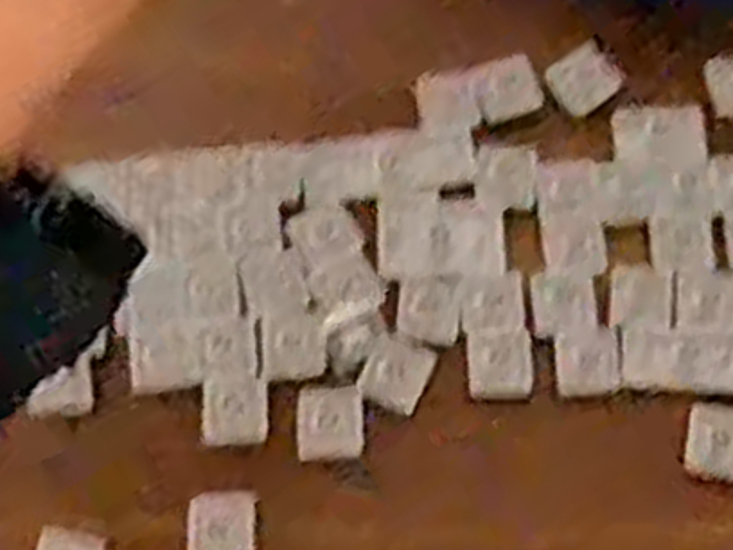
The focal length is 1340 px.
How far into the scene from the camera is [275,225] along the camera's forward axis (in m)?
0.40

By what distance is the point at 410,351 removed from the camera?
38.1 cm

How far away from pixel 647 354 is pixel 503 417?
0.148ft

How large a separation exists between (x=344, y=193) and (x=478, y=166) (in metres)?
0.04

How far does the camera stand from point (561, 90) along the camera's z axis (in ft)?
1.35

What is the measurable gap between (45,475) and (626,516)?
0.16m

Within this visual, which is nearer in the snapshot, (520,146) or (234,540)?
(234,540)

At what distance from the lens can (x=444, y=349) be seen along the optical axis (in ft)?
1.25

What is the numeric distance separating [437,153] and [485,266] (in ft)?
0.13

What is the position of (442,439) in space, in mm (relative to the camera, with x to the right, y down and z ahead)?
(21, 46, 375)

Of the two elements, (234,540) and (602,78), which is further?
(602,78)

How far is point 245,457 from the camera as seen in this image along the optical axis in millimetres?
374

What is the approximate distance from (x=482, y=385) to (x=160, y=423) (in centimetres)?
9.1

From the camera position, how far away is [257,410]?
0.38 meters

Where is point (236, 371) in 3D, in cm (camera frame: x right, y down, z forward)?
(-3.7, 2.7, 38.0)

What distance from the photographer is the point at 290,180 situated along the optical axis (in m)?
0.40

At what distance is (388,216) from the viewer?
1.299ft

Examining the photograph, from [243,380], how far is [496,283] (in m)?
0.08

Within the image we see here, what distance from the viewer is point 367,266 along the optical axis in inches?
15.39

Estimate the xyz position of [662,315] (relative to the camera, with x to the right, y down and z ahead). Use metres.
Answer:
(0.085, 0.012, 0.383)
